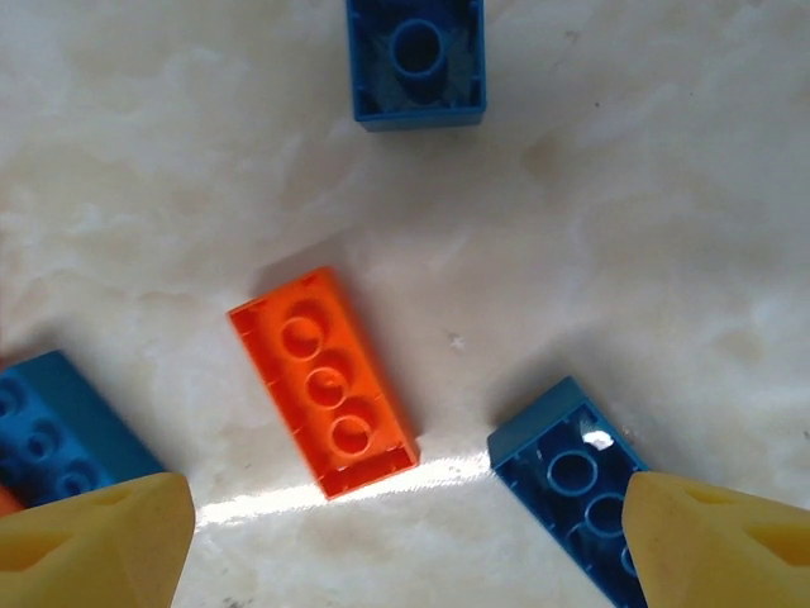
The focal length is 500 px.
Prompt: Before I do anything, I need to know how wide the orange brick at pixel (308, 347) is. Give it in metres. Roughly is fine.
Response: Around 0.03 metres, I'd say.

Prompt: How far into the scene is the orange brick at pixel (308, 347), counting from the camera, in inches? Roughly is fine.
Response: Maybe 6 inches.

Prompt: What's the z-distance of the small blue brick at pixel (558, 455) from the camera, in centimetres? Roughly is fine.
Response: 13 centimetres.

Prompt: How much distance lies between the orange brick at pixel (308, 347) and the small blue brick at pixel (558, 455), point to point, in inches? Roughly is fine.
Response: The distance is about 3 inches.

